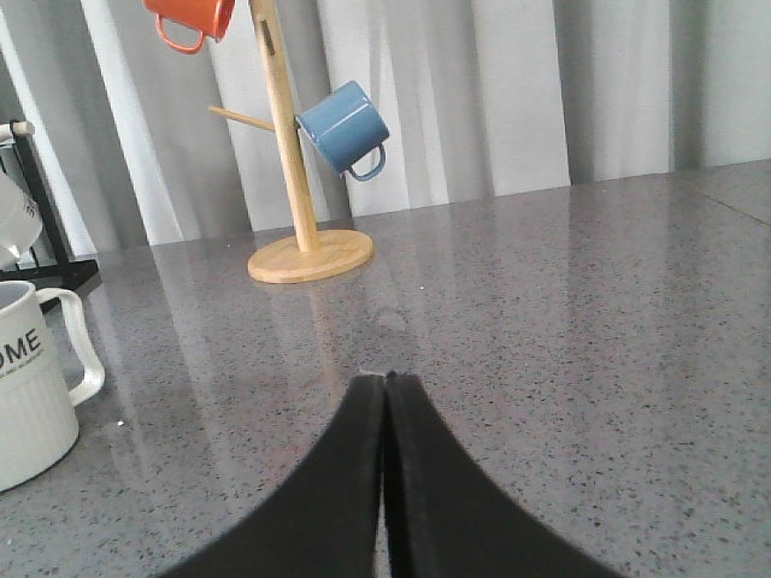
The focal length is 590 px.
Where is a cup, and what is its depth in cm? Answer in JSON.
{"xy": [39, 422], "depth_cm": 32.9}
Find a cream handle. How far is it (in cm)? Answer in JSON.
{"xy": [74, 313], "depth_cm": 38.0}
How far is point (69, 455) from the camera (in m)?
0.345
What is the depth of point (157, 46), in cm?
71.6
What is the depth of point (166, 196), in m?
0.759
